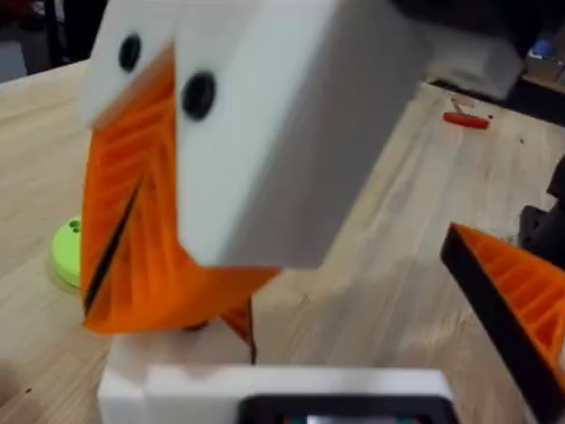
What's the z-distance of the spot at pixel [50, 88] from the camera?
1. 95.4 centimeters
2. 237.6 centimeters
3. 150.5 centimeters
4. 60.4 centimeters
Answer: 4
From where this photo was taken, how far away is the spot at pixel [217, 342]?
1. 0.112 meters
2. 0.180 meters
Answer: 1
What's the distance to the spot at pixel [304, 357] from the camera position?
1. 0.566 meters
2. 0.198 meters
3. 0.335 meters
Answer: 3
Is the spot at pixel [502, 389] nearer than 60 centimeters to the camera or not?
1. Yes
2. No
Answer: 1
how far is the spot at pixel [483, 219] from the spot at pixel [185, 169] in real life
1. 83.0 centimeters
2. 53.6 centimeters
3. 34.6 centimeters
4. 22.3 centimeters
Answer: 2
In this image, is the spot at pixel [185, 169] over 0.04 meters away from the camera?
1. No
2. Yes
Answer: 2
